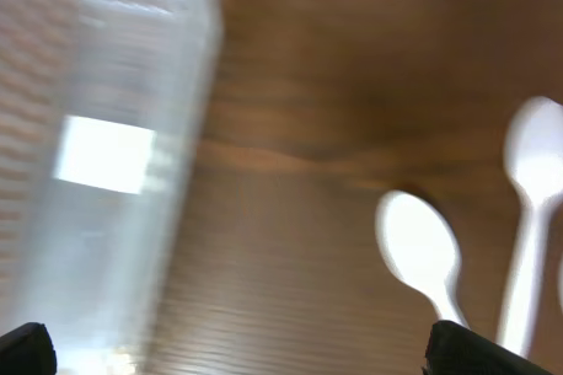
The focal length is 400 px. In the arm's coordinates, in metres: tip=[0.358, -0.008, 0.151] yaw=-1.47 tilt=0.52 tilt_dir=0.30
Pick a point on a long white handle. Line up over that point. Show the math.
Long white handle: pixel (521, 298)
Where the gripper would land: (261, 285)
Error right in the image ≈ 0.154 m
Error up in the image ≈ -0.005 m
Image right, in the arm's axes = (cos(yaw), sin(yaw)) = (cos(-1.47), sin(-1.47)) = (0.101, -0.995)
Image up, in the arm's axes = (-sin(yaw), cos(yaw)) = (0.995, 0.101)
Move = error right × image right + error up × image up = 0.154 × (0.101, -0.995) + (-0.005) × (0.995, 0.101) = (0.011, -0.154) m
New position = tip + move = (0.358, -0.008) + (0.011, -0.154) = (0.369, -0.162) m
Distance to move = √(0.011² + (-0.154)²) = 0.154 m
Lined up already (within 0.02 m)? 0.154 ≥ 0.02, so no
